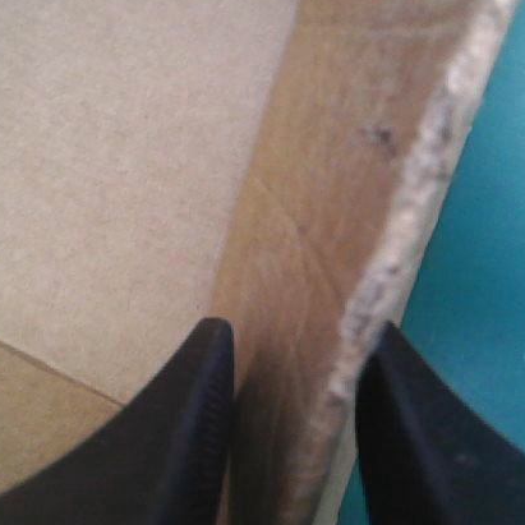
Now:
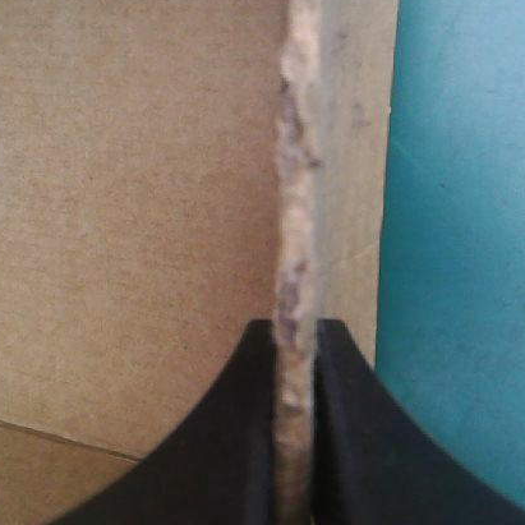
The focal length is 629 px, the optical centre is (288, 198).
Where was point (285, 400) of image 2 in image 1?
moved
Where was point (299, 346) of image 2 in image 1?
moved
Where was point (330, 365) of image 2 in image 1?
on the gripper
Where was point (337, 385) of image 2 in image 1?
on the gripper
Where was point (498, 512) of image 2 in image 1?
on the gripper
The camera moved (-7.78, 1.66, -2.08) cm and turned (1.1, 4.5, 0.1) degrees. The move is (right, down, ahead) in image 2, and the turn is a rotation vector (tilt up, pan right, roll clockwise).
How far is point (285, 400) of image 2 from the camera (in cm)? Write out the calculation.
Match in image 1: it moved, so can't triangulate
Depth by eye ≈ 9.4 cm
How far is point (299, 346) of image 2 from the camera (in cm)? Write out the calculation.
Match in image 1: it moved, so can't triangulate
Depth by eye ≈ 9.7 cm
